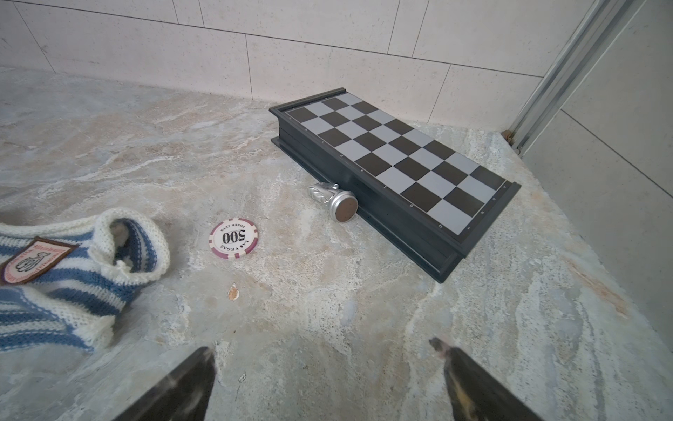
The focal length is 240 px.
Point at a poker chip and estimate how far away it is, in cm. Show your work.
Position in the image: (234, 238)
Endpoints: (209, 244), (258, 232)
Span in pixels = sqrt((258 - 209)^2 + (244 - 232)^2) = 50 px
True span ≈ 4.1 cm
Distance from the camera = focal length * true span / span in pixels = 240 * 4.1 / 50 = 19.7 cm
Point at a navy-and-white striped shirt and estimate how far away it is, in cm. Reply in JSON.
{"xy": [54, 277], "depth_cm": 16.2}
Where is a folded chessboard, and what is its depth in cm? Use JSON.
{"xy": [393, 156], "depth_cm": 24.2}
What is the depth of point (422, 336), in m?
0.17
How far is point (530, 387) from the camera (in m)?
0.16
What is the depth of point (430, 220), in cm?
18.9
